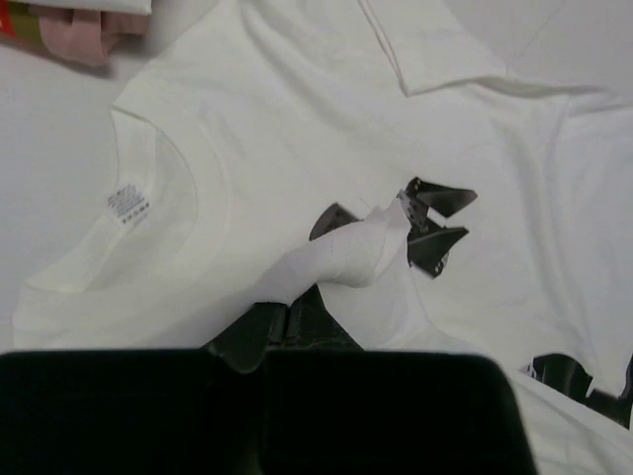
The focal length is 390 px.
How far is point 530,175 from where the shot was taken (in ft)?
1.033

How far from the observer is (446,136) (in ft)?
1.018

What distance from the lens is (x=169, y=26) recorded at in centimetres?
29.5

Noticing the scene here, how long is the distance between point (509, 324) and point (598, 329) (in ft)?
0.257

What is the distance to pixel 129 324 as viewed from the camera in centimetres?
27.8

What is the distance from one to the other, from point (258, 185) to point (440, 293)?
0.163 meters

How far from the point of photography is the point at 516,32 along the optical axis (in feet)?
1.057

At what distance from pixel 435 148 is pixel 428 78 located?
58mm

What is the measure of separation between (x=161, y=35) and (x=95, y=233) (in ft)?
0.518

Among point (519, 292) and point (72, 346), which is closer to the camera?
point (72, 346)

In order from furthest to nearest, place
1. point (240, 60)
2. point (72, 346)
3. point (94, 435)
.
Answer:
point (240, 60)
point (72, 346)
point (94, 435)

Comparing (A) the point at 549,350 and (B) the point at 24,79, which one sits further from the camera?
(A) the point at 549,350

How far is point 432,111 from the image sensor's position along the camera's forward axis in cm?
31.0

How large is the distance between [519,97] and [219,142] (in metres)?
0.248

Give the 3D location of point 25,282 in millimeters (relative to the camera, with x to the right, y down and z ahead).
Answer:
(-203, 29, 274)

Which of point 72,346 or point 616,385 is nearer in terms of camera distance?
point 72,346

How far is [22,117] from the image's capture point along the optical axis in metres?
0.281

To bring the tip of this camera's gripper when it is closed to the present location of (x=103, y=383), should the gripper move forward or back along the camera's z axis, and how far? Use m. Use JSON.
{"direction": "back", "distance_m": 0.117}

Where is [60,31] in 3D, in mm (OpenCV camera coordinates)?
(-162, -137, 250)

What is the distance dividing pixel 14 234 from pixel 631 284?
0.483 metres

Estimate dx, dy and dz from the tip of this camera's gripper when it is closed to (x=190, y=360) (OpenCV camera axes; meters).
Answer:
(-0.006, -0.005, -0.111)

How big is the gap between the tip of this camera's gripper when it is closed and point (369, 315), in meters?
0.121

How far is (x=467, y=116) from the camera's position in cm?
31.3

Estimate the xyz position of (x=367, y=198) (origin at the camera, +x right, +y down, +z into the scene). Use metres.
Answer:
(0.045, -0.033, 0.300)

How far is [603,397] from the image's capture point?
310 mm

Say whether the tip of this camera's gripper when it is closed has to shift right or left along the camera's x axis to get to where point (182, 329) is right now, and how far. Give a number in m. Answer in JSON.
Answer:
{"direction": "left", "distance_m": 0.084}

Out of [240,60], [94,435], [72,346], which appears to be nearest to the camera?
[94,435]
